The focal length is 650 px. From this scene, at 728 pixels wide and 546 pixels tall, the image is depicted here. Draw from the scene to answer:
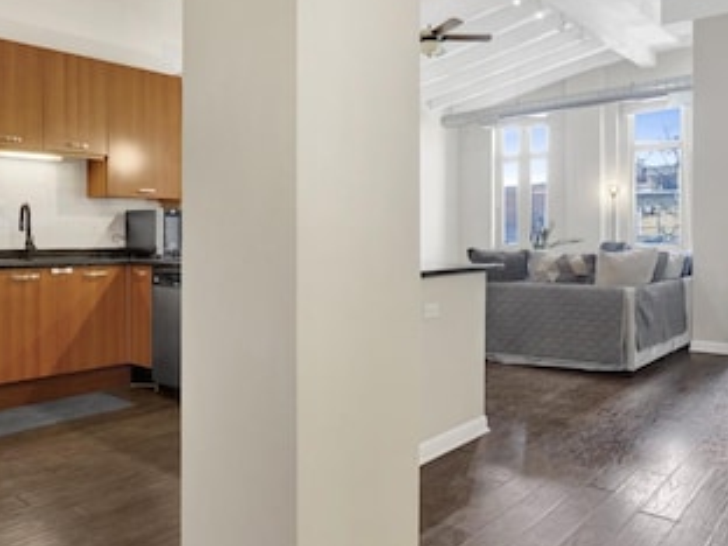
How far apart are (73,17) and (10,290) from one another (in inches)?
81.4

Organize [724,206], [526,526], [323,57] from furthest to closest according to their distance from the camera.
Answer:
[724,206] → [526,526] → [323,57]

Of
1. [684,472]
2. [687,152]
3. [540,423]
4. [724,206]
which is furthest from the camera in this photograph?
[687,152]

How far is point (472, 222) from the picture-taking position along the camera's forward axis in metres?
12.0

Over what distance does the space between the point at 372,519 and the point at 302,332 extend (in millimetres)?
554

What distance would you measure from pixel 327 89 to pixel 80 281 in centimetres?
344

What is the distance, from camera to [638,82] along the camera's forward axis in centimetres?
944

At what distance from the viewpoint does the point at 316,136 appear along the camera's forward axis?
4.75ft

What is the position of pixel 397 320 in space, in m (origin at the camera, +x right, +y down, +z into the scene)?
(0.09, 0.12, 1.70)

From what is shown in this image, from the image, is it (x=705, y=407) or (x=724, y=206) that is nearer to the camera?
(x=705, y=407)

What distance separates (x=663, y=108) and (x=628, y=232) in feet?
6.61

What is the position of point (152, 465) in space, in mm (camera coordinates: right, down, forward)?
(-992, 904, 3193)

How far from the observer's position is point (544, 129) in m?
11.2

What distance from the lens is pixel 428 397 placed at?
3.23 metres

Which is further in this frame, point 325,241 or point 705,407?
point 705,407

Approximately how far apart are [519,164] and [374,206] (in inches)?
412

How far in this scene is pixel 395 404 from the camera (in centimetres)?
172

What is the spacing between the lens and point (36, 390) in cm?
434

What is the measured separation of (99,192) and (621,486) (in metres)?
3.99

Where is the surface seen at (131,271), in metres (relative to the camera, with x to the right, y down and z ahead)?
(-1.62, -0.02, 4.65)

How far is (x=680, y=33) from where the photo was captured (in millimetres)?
8684

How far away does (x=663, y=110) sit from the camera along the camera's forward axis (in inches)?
392
